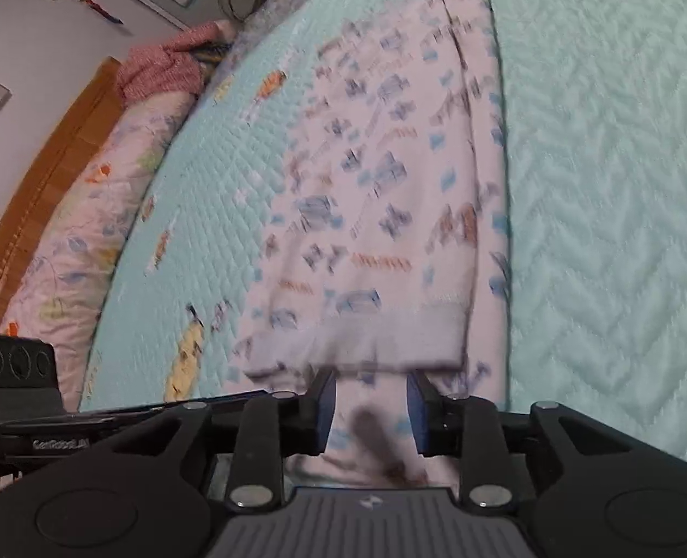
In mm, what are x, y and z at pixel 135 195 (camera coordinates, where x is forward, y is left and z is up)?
(1101, 632, 250)

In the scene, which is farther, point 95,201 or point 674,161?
point 95,201

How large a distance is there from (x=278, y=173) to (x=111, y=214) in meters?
0.884

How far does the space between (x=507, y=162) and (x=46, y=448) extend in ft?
0.852

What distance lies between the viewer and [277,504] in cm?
5.8

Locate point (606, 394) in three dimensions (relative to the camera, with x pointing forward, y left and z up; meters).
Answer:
(0.110, -0.086, -0.038)

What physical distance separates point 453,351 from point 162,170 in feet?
3.936

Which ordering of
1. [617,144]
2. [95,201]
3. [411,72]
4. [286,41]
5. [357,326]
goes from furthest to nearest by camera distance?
[95,201] → [286,41] → [411,72] → [357,326] → [617,144]

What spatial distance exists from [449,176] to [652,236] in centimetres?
10.4

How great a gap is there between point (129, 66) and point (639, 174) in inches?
71.12

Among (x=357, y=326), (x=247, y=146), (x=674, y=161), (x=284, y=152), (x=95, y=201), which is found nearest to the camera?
(x=674, y=161)

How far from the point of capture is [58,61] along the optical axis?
158.8 cm

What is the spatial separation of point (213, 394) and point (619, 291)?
283 millimetres

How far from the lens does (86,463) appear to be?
2.27 inches

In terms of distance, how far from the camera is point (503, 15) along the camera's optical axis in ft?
0.787

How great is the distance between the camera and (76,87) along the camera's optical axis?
65.73 inches

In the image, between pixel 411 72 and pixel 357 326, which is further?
pixel 411 72

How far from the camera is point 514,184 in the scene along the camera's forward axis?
0.573 feet

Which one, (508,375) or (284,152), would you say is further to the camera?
(284,152)

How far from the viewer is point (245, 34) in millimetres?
1367

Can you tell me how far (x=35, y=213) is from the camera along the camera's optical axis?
1324 mm

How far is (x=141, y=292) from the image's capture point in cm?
65.6

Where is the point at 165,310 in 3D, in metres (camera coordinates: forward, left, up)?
(0.486, 0.229, -0.039)
